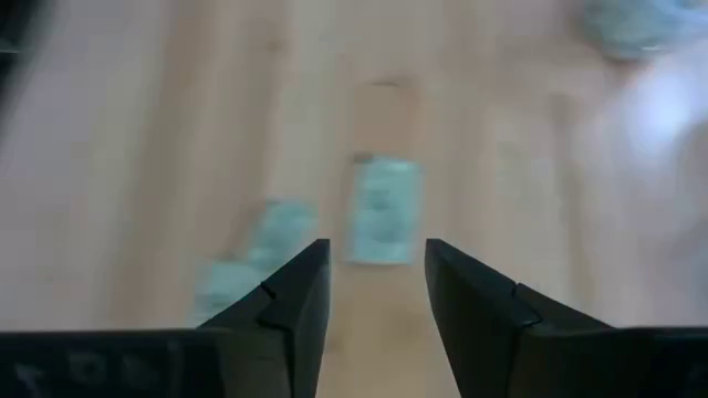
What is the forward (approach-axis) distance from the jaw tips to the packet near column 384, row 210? 9 centimetres
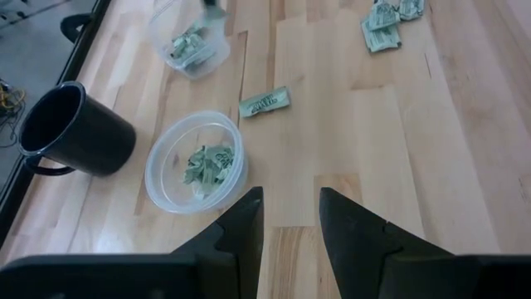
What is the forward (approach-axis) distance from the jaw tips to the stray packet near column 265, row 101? 22 centimetres
